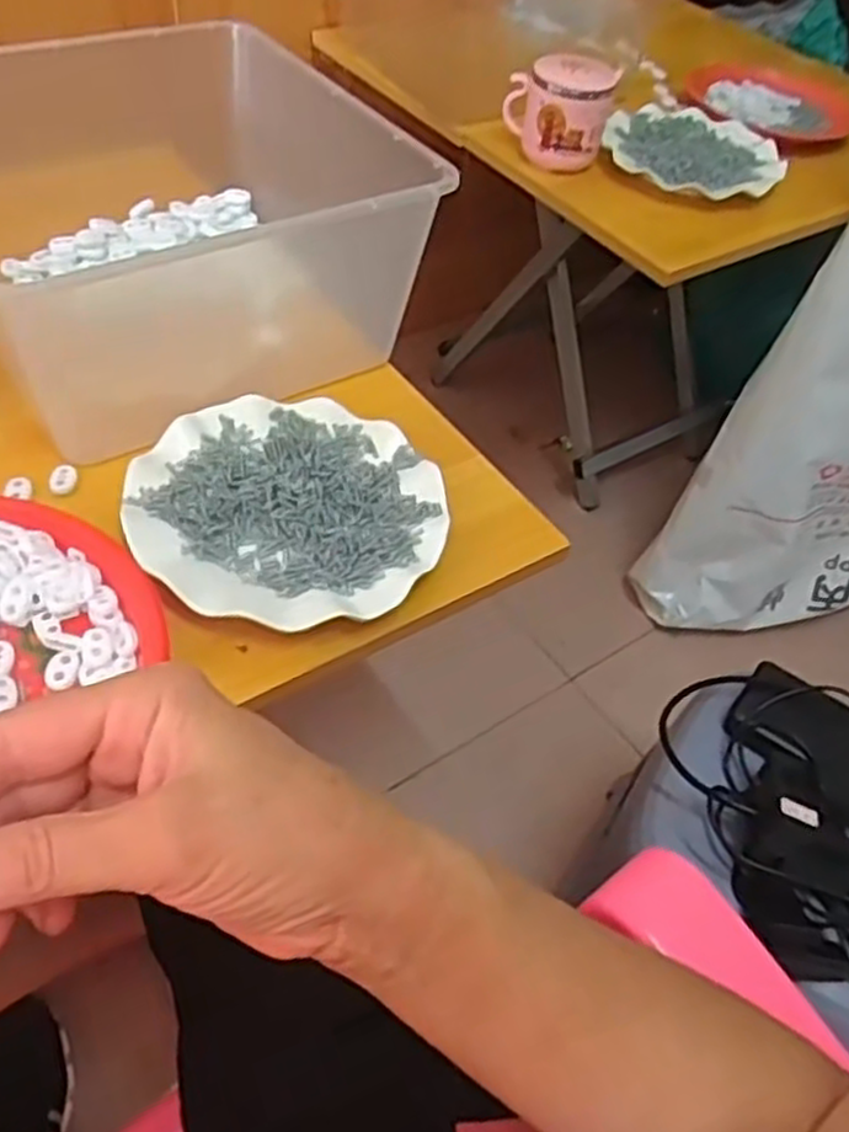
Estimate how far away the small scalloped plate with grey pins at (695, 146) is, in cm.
92.3
